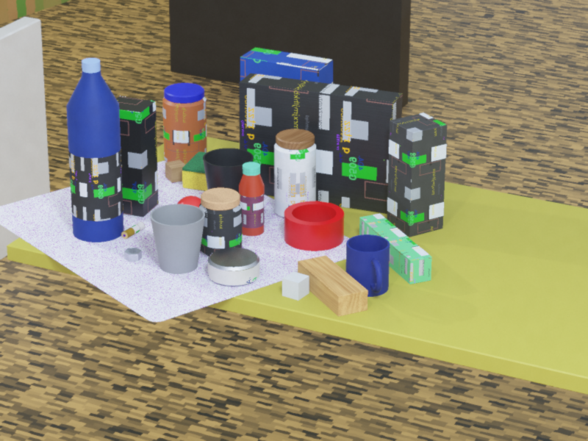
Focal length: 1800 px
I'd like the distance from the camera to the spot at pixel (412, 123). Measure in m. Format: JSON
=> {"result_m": 3.06}
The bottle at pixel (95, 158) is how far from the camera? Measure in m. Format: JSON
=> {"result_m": 3.01}
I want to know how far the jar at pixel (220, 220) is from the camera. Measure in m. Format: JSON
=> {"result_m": 2.98}
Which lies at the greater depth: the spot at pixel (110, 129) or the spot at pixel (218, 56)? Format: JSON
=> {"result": "spot at pixel (218, 56)"}
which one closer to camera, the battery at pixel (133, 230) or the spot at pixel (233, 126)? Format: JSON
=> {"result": "battery at pixel (133, 230)"}
